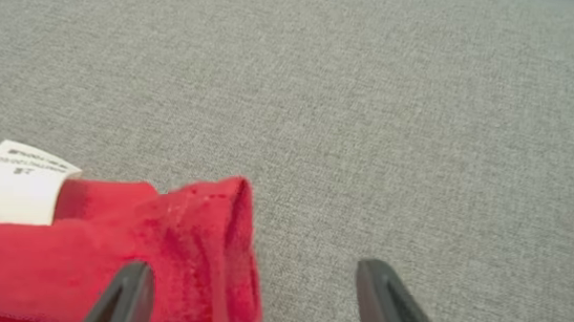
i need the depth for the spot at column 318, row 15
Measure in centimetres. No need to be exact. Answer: 28 cm.
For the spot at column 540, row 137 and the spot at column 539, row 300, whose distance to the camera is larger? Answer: The spot at column 540, row 137.
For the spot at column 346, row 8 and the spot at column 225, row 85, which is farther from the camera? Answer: The spot at column 346, row 8.
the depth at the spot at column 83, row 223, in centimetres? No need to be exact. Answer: 13 cm.
